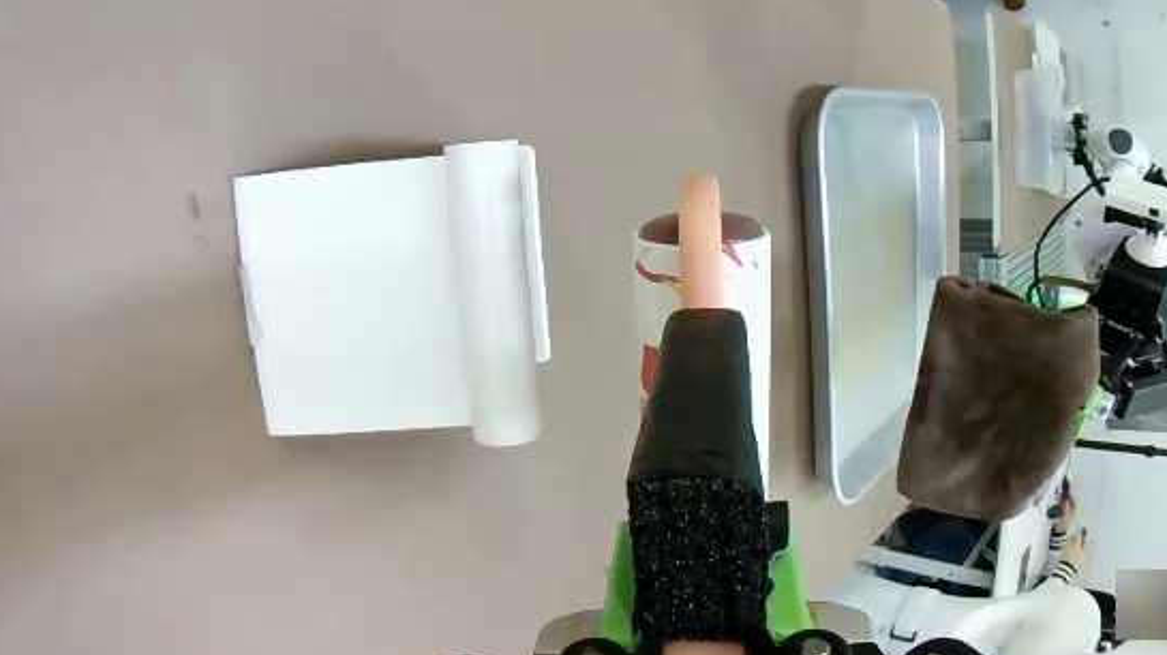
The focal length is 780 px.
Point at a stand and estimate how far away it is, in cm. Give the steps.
Pixel: (382, 294)
Endpoints: (383, 161), (407, 430)
Size in the image = √((407 - 383)² + (430 - 161)²) = 270 px
Real size ≈ 10.1 cm
Distance = focal length · real size / size in the image = 780 · 10.1 / 270 = 29.2 cm
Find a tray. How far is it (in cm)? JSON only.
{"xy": [878, 285], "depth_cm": 73.0}
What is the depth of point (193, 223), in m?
0.256
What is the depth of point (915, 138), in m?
0.777
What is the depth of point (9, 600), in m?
0.201
